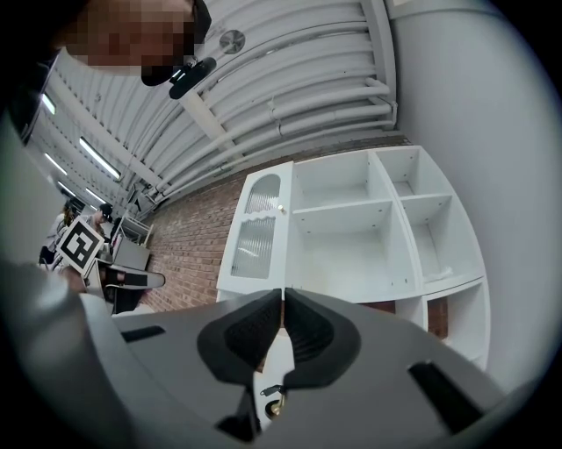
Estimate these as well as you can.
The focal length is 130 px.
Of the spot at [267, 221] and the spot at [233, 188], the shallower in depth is the spot at [267, 221].
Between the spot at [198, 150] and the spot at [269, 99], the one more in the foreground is the spot at [269, 99].
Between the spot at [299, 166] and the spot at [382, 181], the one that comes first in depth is the spot at [382, 181].
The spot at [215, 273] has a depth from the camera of ninety-three centimetres.
